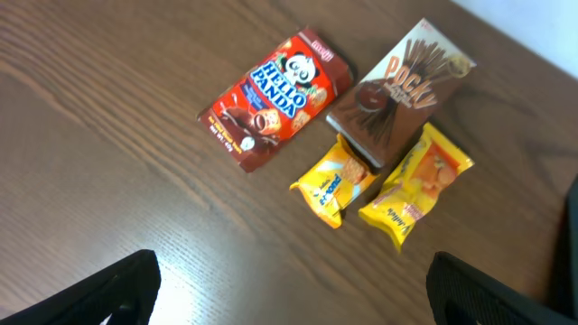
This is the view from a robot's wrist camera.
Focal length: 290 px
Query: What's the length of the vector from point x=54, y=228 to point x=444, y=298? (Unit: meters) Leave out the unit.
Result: 0.357
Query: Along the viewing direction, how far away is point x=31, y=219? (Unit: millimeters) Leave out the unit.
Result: 297
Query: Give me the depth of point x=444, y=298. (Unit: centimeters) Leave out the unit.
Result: 8.5
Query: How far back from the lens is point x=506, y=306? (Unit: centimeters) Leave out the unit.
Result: 6.2
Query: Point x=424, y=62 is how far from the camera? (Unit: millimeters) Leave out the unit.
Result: 299
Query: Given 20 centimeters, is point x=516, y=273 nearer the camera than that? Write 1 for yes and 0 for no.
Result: 0
